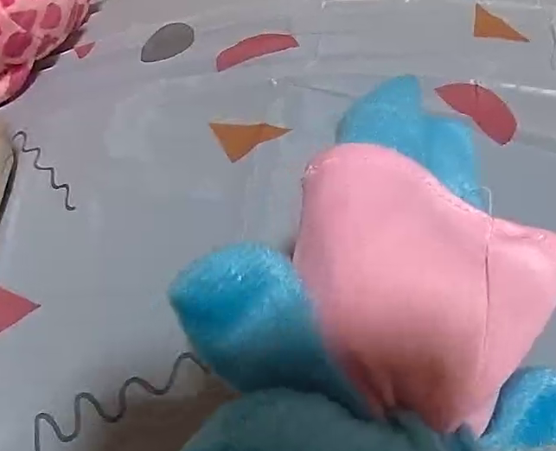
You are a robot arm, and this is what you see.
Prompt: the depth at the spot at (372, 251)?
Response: 3.7 inches

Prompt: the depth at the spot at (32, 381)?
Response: 6.2 inches

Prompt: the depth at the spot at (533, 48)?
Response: 8.5 inches

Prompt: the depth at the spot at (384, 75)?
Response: 8.5 inches

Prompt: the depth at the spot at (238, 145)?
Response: 8.1 inches

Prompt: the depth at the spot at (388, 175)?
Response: 4.3 inches

